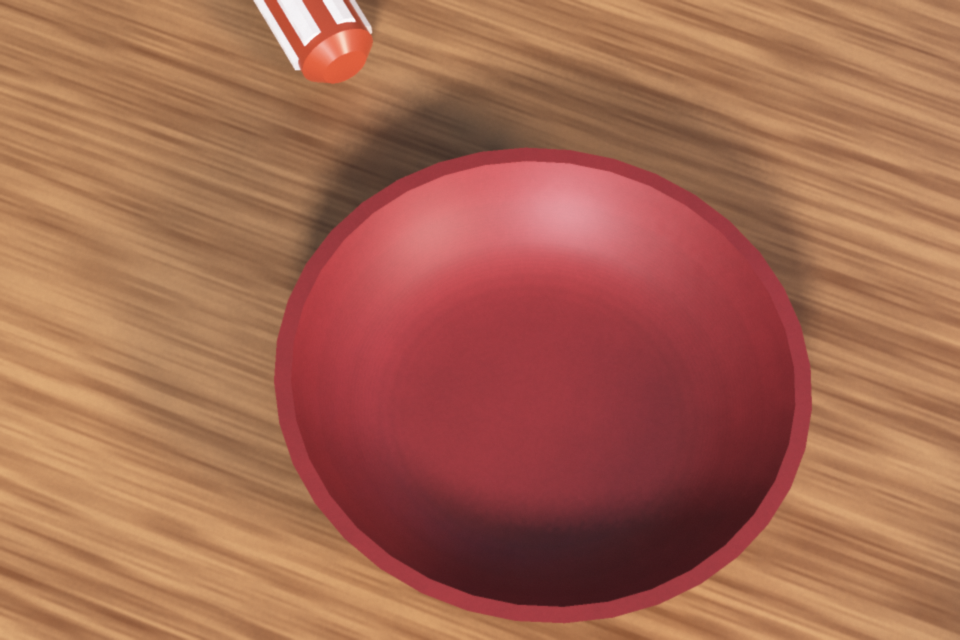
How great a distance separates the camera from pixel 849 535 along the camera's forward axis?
502 mm

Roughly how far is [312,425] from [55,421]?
50mm

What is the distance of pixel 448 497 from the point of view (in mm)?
497

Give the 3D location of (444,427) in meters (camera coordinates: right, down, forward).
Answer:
(-0.006, 0.019, 0.503)

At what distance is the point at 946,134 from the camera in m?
0.546

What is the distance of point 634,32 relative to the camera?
1.818 feet

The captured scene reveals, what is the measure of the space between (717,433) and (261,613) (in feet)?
0.290

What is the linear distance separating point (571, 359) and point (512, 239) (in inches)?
1.01

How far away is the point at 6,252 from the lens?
52.1 centimetres

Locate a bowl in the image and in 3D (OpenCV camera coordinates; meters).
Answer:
(543, 385), at (0.012, 0.012, 0.509)

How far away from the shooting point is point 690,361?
0.512 meters

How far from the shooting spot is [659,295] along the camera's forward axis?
1.693ft

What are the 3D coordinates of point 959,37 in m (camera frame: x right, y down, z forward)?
(0.096, -0.057, 0.558)

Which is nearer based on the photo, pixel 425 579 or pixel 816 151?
pixel 425 579

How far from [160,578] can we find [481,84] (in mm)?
121

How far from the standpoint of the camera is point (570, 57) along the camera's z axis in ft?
1.805

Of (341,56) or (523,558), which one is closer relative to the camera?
(523,558)
